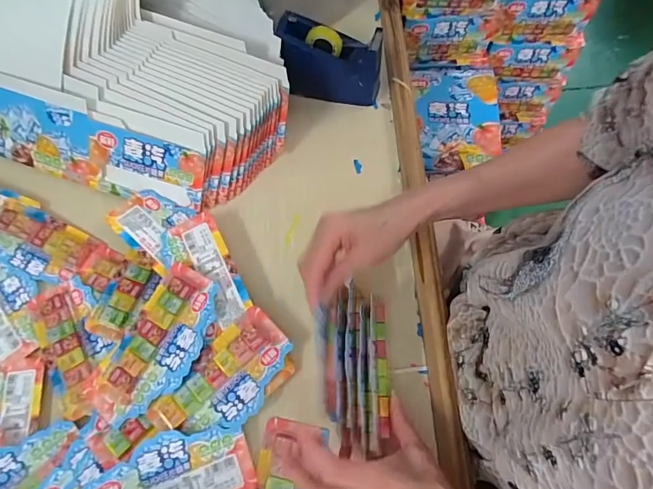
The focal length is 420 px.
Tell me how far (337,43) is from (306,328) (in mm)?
334

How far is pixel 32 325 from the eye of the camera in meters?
0.456

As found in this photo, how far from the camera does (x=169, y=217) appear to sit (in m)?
0.491

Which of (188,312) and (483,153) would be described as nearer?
(188,312)

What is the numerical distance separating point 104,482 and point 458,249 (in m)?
0.445

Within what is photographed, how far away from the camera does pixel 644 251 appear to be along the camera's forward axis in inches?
7.67

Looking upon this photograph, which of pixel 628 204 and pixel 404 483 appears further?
pixel 404 483

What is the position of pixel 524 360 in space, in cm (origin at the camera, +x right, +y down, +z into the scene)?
(13.0, 7.6, 28.1)

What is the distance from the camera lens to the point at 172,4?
536 mm

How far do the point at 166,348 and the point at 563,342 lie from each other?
348mm

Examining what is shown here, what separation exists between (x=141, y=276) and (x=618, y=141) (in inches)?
18.52

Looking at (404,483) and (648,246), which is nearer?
(648,246)

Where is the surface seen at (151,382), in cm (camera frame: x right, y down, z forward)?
(-17.1, 13.4, 41.1)

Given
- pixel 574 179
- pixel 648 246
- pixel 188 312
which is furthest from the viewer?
pixel 188 312

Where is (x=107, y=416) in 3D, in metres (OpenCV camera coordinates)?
(-0.212, 0.166, 0.406)

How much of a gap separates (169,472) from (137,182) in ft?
1.038

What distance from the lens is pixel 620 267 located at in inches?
8.01

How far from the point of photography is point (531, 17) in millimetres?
684

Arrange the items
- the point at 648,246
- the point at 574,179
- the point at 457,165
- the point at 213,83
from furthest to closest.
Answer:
the point at 457,165
the point at 213,83
the point at 574,179
the point at 648,246

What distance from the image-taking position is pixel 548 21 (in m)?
0.689

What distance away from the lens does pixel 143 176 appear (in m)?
0.498

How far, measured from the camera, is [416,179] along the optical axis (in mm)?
497

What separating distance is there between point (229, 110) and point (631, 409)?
43.0 cm
